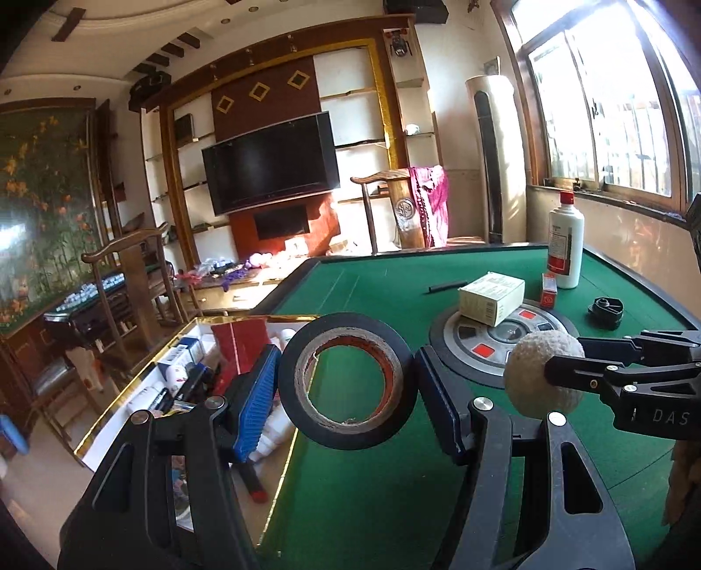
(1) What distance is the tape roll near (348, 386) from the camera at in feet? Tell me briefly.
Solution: Its depth is about 1.0 feet.
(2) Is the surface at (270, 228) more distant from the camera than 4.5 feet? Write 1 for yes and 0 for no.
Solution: 1
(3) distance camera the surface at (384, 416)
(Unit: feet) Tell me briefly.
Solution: It's roughly 0.3 feet from the lens.
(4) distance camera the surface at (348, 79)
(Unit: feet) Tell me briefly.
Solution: The camera is 6.0 feet from the surface at (348, 79).
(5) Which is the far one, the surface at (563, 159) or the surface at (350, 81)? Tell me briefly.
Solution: Probably the surface at (350, 81).
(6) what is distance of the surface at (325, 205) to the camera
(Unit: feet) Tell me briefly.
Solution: Maybe 7.5 feet.
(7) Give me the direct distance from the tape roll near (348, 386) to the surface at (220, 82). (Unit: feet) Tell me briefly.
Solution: Around 9.3 feet, point to point.
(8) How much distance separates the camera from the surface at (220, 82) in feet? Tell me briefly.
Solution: Somewhere near 5.9 feet.
